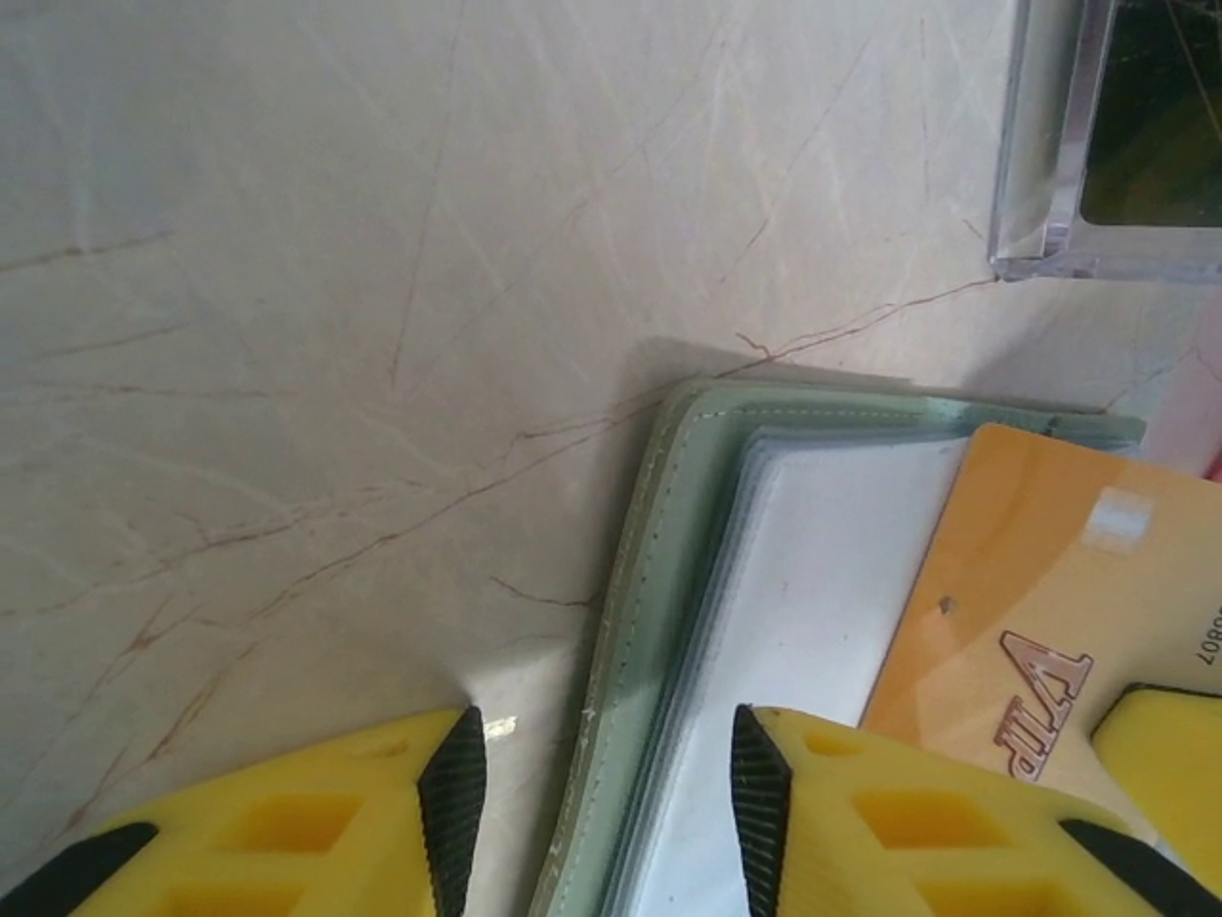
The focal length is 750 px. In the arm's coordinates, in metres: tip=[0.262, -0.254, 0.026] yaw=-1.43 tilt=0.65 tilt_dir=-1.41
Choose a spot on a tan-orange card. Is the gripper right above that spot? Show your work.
Tan-orange card: at (1066, 587)
Where the gripper would land: (590, 728)
Gap right in the picture ≈ 0.086 m
Gap up in the picture ≈ -0.003 m
Picture right, in the arm's axes = (cos(yaw), sin(yaw)) = (cos(-1.43), sin(-1.43)) = (0.140, -0.990)
Picture up, in the arm's axes = (-sin(yaw), cos(yaw)) = (0.990, 0.140)
Move = gap right * picture right + gap up * picture up = 0.086 * (0.140, -0.990) + (-0.003) * (0.990, 0.140) = (0.009, -0.086) m
Target = tip + move = (0.262, -0.254) + (0.009, -0.086) = (0.271, -0.340) m
Distance to move = sqrt(0.009^2 + (-0.086)^2) = 0.086 m
Lined up (within 0.02 m)? 0.086 >= 0.02, so no
